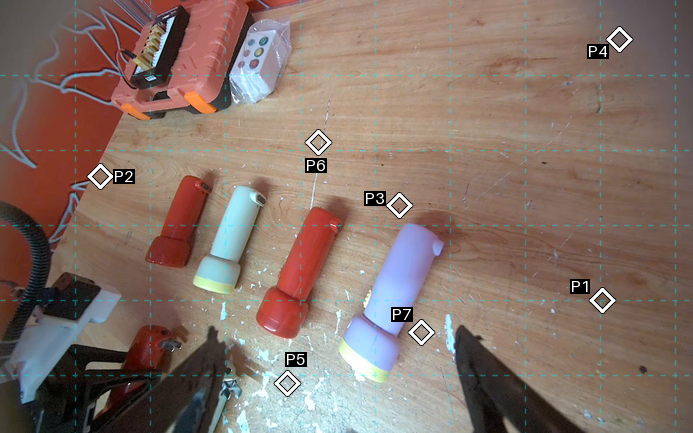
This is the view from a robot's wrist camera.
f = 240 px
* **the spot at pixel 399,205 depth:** 260 mm
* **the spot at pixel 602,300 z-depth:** 180 mm
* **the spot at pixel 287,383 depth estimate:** 249 mm
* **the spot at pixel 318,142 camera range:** 326 mm
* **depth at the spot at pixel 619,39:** 226 mm
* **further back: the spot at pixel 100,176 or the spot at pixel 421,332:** The spot at pixel 100,176
